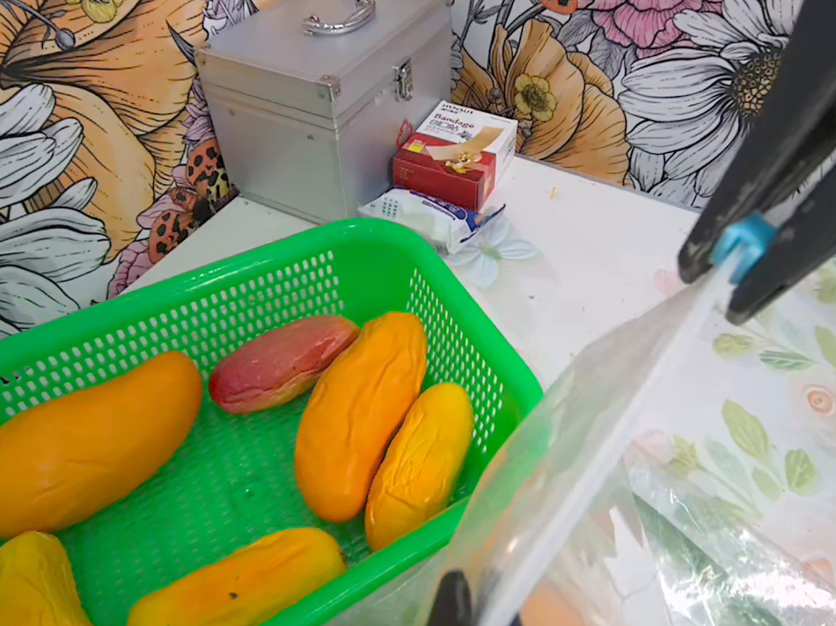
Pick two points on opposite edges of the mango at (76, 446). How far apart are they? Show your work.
Physical size ≈ 7.6 cm
Edge pixels: (56, 398), (102, 508)
Size in pixels = sqrt((102 - 56)^2 + (508 - 398)^2) = 119 px
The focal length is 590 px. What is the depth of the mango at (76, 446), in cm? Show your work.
Distance from the camera = focal length * physical size / size in pixels = 590 * 7.6 / 119 = 37.7 cm
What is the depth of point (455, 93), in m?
0.824
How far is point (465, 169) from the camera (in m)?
0.657
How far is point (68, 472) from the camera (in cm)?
38.0
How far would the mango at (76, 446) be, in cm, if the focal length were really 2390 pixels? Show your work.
Distance from the camera = focal length * physical size / size in pixels = 2390 * 7.6 / 119 = 152.6 cm
